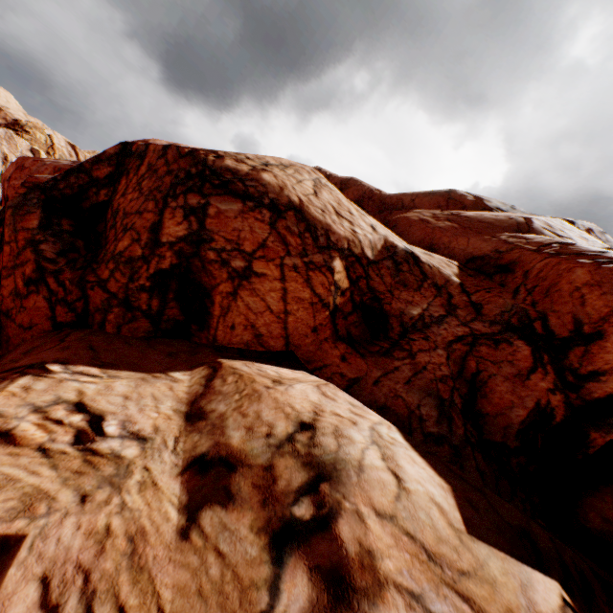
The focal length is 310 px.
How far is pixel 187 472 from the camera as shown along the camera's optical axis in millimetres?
4348

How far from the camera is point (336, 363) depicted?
342 inches

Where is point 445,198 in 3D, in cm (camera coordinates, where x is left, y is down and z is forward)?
(-912, -705, 2006)

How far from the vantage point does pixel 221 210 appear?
327 inches

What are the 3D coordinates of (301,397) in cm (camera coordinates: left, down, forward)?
(10, 174, 582)

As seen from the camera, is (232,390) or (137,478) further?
(232,390)

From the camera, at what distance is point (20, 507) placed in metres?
3.35

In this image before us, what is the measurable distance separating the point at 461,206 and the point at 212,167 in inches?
641

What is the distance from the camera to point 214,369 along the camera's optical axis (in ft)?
22.1

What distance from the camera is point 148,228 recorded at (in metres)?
8.10

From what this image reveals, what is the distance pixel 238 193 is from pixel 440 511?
8276 millimetres

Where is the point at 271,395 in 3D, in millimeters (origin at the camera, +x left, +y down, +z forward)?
(648, 1642, 5680)

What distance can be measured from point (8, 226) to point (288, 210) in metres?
8.29

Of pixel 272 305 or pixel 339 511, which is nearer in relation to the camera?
pixel 339 511

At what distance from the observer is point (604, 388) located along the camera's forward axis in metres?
8.18

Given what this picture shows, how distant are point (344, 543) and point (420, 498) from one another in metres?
1.46

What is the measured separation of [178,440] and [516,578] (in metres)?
5.09

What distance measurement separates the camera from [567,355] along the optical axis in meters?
8.86

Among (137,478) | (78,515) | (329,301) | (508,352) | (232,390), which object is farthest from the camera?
(508,352)

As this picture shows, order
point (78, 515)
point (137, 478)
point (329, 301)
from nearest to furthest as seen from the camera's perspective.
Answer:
1. point (78, 515)
2. point (137, 478)
3. point (329, 301)

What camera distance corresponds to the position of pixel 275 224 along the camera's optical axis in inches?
337

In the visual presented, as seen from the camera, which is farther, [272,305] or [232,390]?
[272,305]

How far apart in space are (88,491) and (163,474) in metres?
0.85
